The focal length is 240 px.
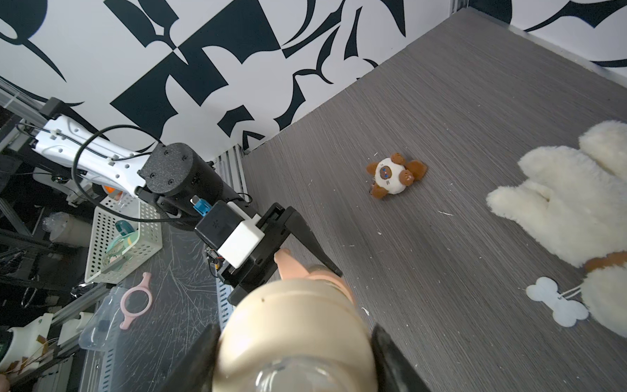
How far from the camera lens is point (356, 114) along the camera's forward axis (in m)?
0.629

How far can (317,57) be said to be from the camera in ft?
2.156

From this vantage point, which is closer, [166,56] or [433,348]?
[433,348]

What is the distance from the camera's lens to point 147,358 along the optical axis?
1.734 feet

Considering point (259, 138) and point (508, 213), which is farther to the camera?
point (259, 138)

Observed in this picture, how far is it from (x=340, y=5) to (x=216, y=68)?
1.107ft

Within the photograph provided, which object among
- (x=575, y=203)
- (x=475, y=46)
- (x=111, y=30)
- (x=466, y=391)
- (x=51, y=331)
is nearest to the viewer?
(x=575, y=203)

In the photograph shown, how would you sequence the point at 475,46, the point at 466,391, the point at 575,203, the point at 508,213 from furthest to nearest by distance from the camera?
the point at 475,46 > the point at 508,213 > the point at 466,391 > the point at 575,203

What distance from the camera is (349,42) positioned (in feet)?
2.157

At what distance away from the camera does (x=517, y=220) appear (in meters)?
0.358

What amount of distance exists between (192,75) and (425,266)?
2.157 ft

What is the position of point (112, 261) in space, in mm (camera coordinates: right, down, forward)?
(-546, 166, 609)

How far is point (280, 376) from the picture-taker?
0.218ft

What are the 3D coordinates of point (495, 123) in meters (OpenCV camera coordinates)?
(0.349, -0.129, 0.475)

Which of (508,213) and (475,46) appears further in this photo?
(475,46)

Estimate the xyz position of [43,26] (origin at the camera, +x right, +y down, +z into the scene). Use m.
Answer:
(-0.522, -0.305, 0.438)

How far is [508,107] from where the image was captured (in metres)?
0.482

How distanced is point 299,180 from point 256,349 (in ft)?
1.768

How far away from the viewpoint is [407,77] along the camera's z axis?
2.027 ft

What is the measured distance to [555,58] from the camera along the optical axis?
1.614 ft

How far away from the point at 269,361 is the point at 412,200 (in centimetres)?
44.8

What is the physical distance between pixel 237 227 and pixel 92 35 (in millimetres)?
589

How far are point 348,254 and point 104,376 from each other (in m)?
0.667
